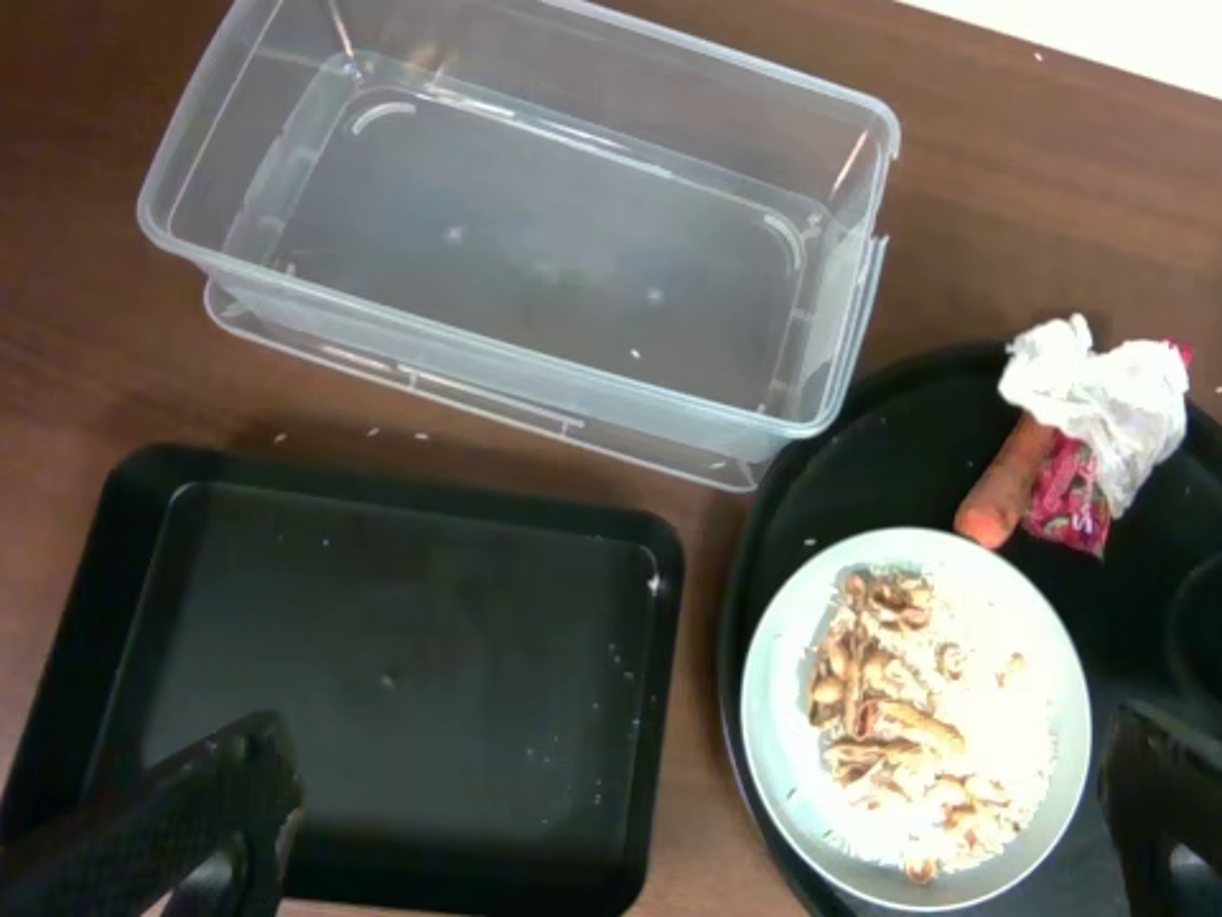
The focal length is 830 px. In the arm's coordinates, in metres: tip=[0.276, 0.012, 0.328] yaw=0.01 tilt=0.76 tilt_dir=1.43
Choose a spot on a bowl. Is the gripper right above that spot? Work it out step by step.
Bowl: pixel (968, 571)
Going straight down, the gripper lands at: (607, 718)
Error right in the picture ≈ 0.191 m
Error up in the picture ≈ 0.077 m
Picture right, in the arm's axes = (cos(yaw), sin(yaw)) = (cos(0.01), sin(0.01)) = (1.000, 0.010)
Picture up, in the arm's axes = (-sin(yaw), cos(yaw)) = (-0.010, 1.000)
Move = error right × picture right + error up × picture up = 0.191 × (1.000, 0.010) + 0.077 × (-0.010, 1.000) = (0.190, 0.079) m
Goal = tip + move = (0.276, 0.012) + (0.190, 0.079) = (0.466, 0.091) m
Distance to move = √(0.190² + 0.079²) = 0.206 m
Lined up (within 0.02 m)? 0.206 ≥ 0.02, so no
